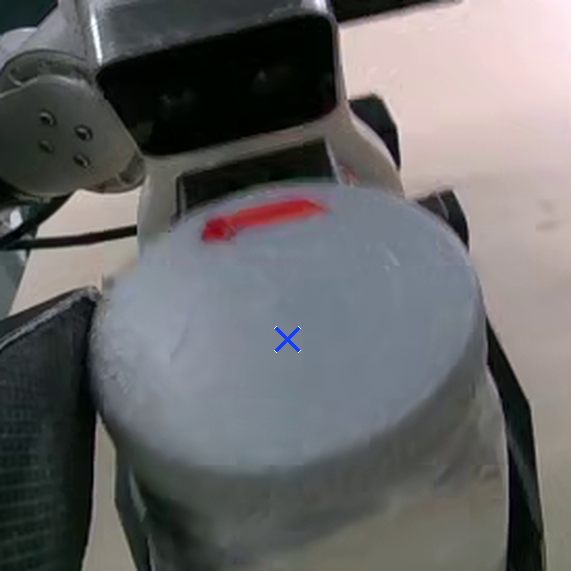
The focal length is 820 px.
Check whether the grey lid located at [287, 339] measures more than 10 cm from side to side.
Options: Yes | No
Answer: No
